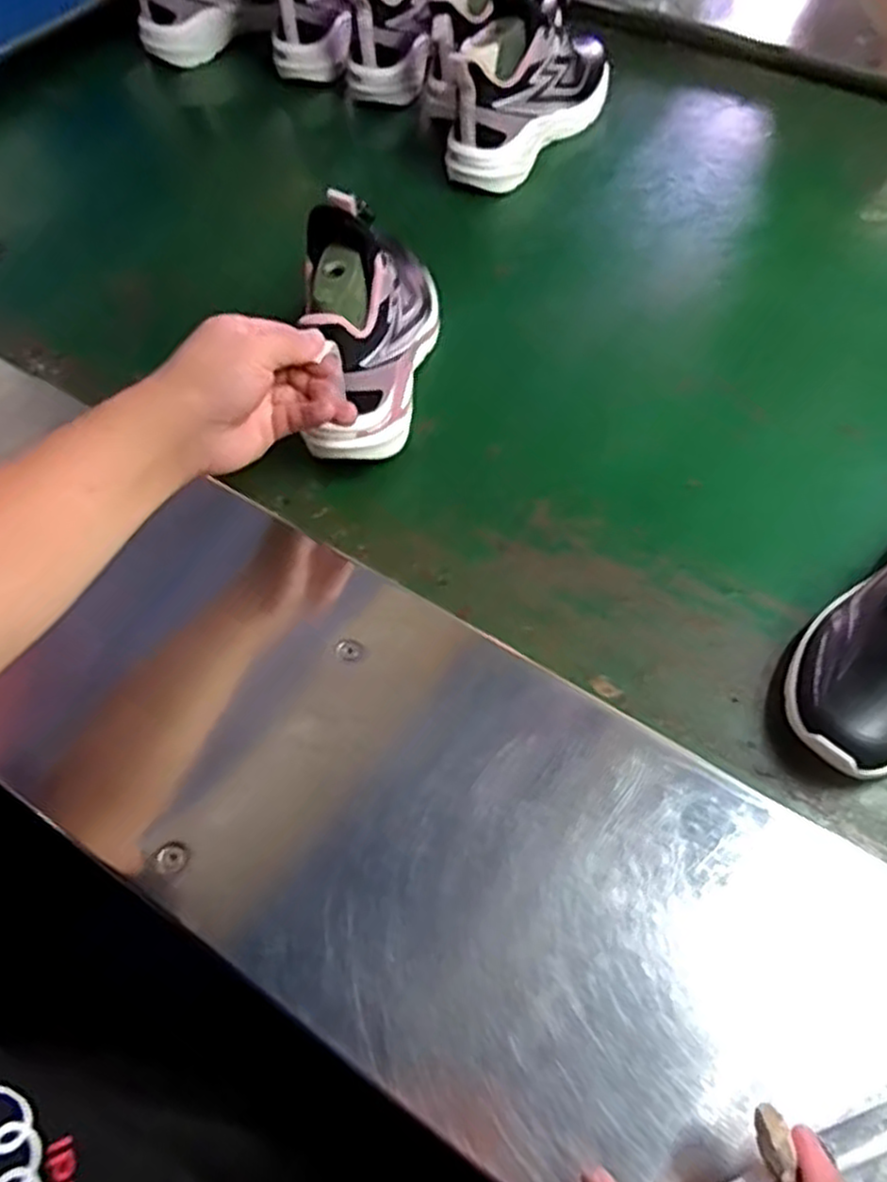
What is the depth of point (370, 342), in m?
0.512
